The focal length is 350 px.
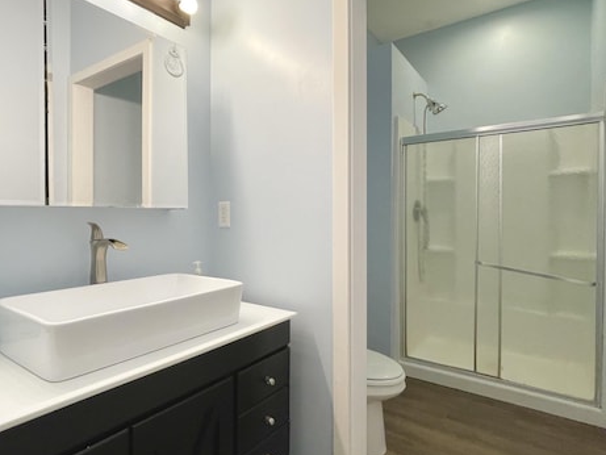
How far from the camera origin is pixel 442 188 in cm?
285

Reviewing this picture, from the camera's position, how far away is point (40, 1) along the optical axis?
1.07 meters

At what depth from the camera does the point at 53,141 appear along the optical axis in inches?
44.2

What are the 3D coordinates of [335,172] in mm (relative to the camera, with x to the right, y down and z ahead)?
(117, -200, 1270)

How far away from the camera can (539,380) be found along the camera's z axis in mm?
2391

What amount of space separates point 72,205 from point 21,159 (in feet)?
0.65

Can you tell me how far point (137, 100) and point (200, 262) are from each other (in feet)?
2.36

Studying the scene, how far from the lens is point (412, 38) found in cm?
316

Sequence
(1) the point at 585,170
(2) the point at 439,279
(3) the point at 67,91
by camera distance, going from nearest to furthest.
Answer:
(3) the point at 67,91 < (1) the point at 585,170 < (2) the point at 439,279

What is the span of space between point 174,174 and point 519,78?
278 cm

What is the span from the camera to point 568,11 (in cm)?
258

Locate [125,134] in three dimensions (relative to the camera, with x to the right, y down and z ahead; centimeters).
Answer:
(-69, -36, 133)

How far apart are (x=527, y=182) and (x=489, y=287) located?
82cm

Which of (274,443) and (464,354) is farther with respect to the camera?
(464,354)

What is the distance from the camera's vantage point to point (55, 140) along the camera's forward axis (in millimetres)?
1127

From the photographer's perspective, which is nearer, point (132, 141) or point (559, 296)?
point (132, 141)

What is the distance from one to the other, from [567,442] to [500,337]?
81cm

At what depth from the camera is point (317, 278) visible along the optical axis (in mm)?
1363

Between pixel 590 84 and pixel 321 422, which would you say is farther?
pixel 590 84

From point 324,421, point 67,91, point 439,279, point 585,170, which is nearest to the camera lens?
point 67,91

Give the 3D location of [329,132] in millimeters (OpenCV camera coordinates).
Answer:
(96, -358, 1300)

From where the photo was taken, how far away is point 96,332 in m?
0.80

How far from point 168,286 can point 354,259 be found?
0.73 m
